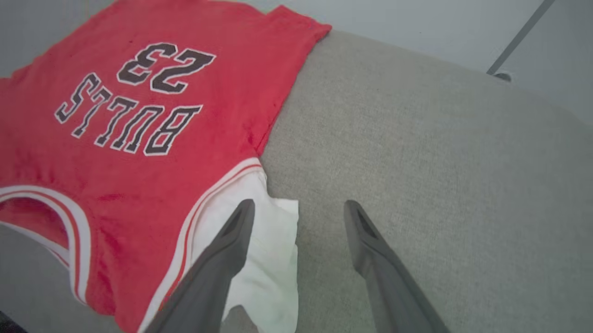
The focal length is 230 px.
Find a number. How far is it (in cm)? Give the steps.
Pixel: (155, 149)
Edge pixels: (150, 155), (188, 106)
Size in pixels = sqrt((188 - 150)^2 + (155 - 106)^2) = 62 px
True size: about 6.4 cm
Depth = focal length * true size / size in pixels = 230 * 6.4 / 62 = 23.7 cm
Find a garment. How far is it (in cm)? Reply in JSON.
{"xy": [141, 109], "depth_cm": 24.0}
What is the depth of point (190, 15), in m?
0.336
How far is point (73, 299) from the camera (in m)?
0.169
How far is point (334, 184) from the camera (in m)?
0.210
